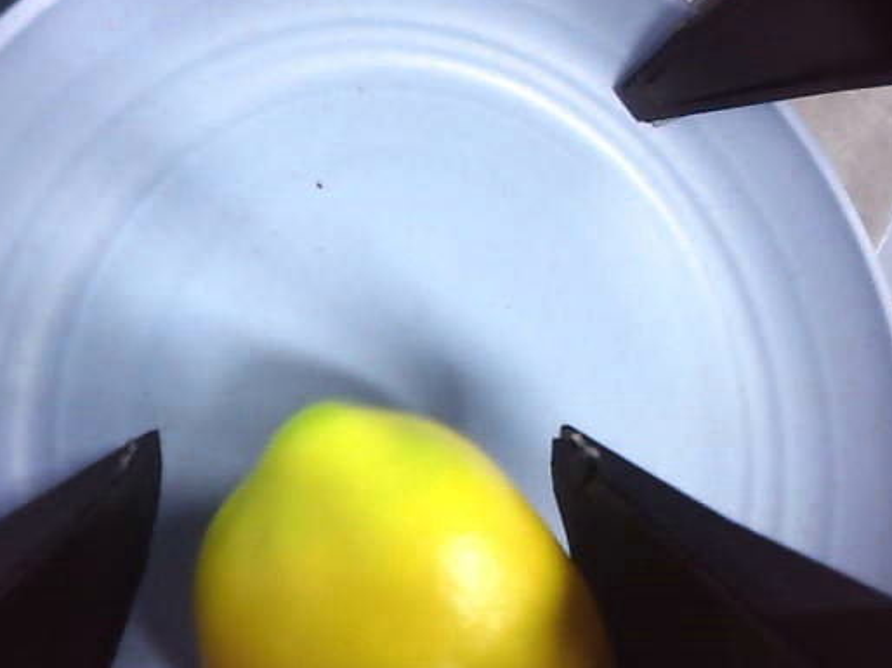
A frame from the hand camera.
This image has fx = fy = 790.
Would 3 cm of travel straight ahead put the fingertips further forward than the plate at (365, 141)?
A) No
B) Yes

A

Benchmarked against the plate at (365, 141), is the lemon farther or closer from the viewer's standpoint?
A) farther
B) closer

B

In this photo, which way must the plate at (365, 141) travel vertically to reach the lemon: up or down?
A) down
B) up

A

